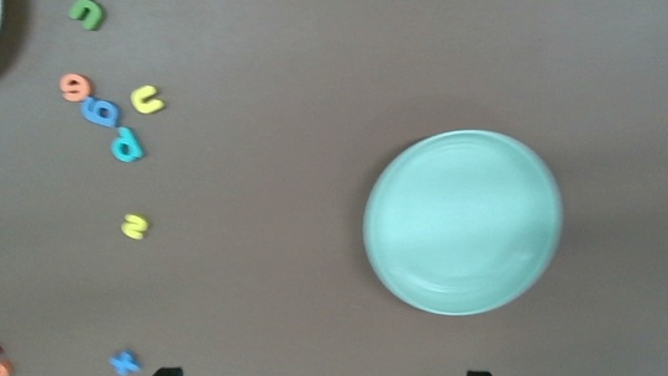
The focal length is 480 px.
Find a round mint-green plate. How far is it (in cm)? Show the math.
Position in the image: (463, 214)
Edge pixels: (364, 222), (561, 222)
Size in the image = 561 - 364 = 197 px
Actual size ~ 20.3 cm
Distance = focal length * actual size / size in the image = 480 * 20.3 / 197 = 49.5 cm
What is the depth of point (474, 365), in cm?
56.1
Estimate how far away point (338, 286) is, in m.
0.530
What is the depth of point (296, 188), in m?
0.499
